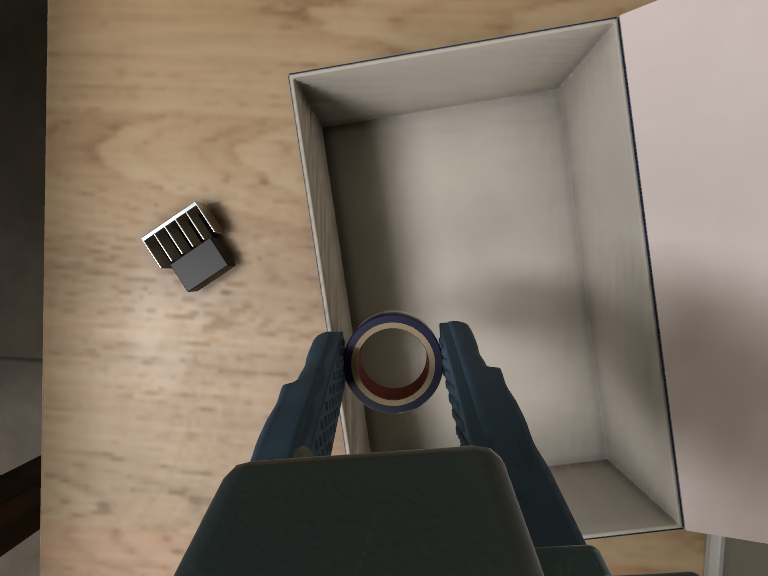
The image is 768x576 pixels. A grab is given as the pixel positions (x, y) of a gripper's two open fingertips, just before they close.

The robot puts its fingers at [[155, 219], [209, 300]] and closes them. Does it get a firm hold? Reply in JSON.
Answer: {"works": true}

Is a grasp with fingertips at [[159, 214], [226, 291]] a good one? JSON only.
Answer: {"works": true}

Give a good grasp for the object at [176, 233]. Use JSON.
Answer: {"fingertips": [[155, 278], [238, 221]]}

